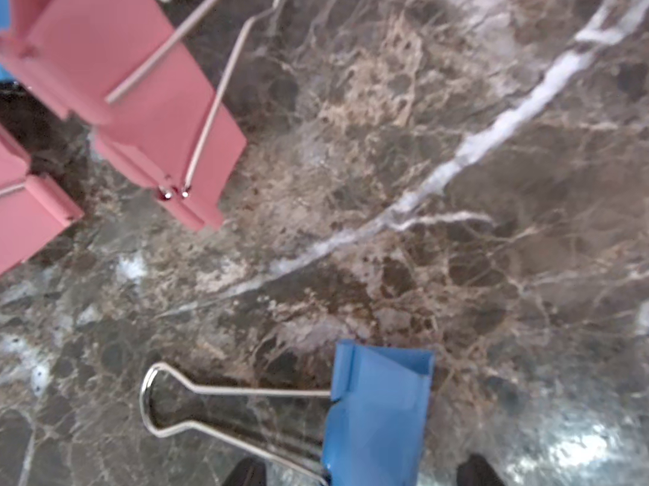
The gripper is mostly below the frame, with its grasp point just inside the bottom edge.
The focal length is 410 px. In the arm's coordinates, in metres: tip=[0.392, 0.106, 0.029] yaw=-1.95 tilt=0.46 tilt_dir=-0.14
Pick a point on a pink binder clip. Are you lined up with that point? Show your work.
Pink binder clip: at (88, 41)
Where the gripper would land: (359, 470)
Offset right in the image ≈ -0.041 m
Offset up in the image ≈ 0.083 m
Image right, in the arm's axes = (cos(yaw), sin(yaw)) = (cos(-1.95), sin(-1.95)) = (-0.370, -0.929)
Image up, in the arm's axes = (-sin(yaw), cos(yaw)) = (0.929, -0.370)
Move = offset right × image right + offset up × image up = -0.041 × (-0.370, -0.929) + 0.083 × (0.929, -0.370) = (0.092, 0.007) m
Goal = tip + move = (0.392, 0.106) + (0.092, 0.007) = (0.484, 0.113) m
Distance to move = √(0.092² + 0.007²) = 0.092 m
Lined up (within 0.02 m)? 0.092 ≥ 0.02, so no
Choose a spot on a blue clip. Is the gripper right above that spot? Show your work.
Blue clip: at (385, 456)
Where the gripper would land: (359, 470)
Offset right in the image ≈ 0.007 m
Offset up in the image ≈ 0.005 m
Image right, in the arm's axes = (cos(yaw), sin(yaw)) = (cos(-1.95), sin(-1.95)) = (-0.370, -0.929)
Image up, in the arm's axes = (-sin(yaw), cos(yaw)) = (0.929, -0.370)
Move = offset right × image right + offset up × image up = 0.007 × (-0.370, -0.929) + 0.005 × (0.929, -0.370) = (0.002, -0.008) m
Goal = tip + move = (0.392, 0.106) + (0.002, -0.008) = (0.394, 0.098) m
Distance to move = √(0.002² + (-0.008)²) = 0.008 m
Lined up (within 0.02 m)? 0.008 < 0.02, so yes
